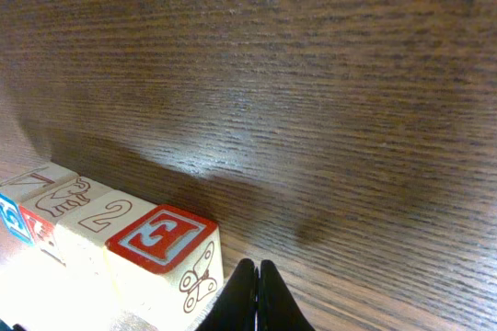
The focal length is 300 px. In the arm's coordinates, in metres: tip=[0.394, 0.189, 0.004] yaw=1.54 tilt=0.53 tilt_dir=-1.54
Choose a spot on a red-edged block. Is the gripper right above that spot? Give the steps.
Red-edged block: pixel (158, 239)
Where the gripper would land: (271, 252)
Error right in the picture ≈ -0.036 m
Error up in the picture ≈ 0.003 m
Picture right, in the arm's axes = (cos(yaw), sin(yaw)) = (cos(1.54), sin(1.54)) = (0.031, 1.000)
Picture up, in the arm's axes = (-sin(yaw), cos(yaw)) = (-1.000, 0.031)
Move = error right · picture right + error up · picture up = -0.036 · (0.031, 1.000) + 0.003 · (-1.000, 0.031) = (-0.004, -0.036) m
Goal = tip + move = (0.394, 0.189) + (-0.004, -0.036) = (0.390, 0.153) m
Distance to move = √((-0.004)² + (-0.036)²) = 0.036 m
Lined up (within 0.02 m)? 0.036 ≥ 0.02, so no
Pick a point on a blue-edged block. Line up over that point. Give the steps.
Blue-edged block: pixel (6, 207)
Where the gripper would land: (271, 252)
Error right in the picture ≈ -0.125 m
Error up in the picture ≈ -0.007 m (as if seen from straight overhead; perspective puts the point's pixel above the landing spot)
Picture right, in the arm's axes = (cos(yaw), sin(yaw)) = (cos(1.54), sin(1.54)) = (0.031, 1.000)
Picture up, in the arm's axes = (-sin(yaw), cos(yaw)) = (-1.000, 0.031)
Move = error right · picture right + error up · picture up = -0.125 · (0.031, 1.000) + (-0.007) · (-1.000, 0.031) = (0.003, -0.125) m
Goal = tip + move = (0.394, 0.189) + (0.003, -0.125) = (0.397, 0.064) m
Distance to move = √(0.003² + (-0.125)²) = 0.125 m
Lined up already (within 0.02 m)? 0.125 ≥ 0.02, so no
